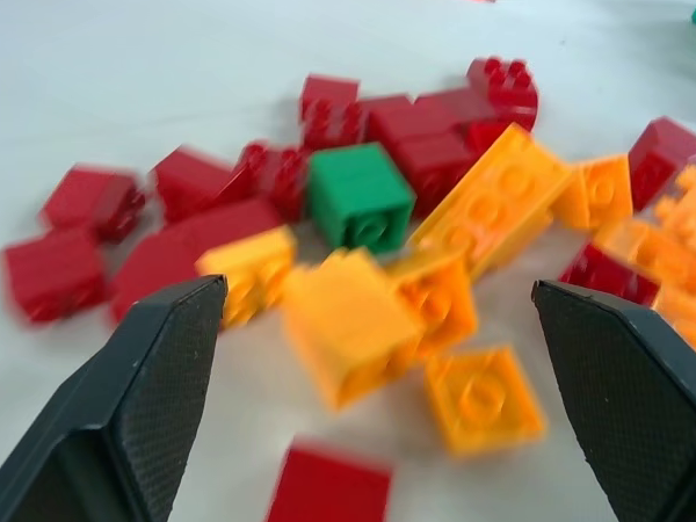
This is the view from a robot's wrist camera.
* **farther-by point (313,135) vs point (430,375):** 3 inches
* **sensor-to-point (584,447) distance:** 3 inches
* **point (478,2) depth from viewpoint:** 15 inches
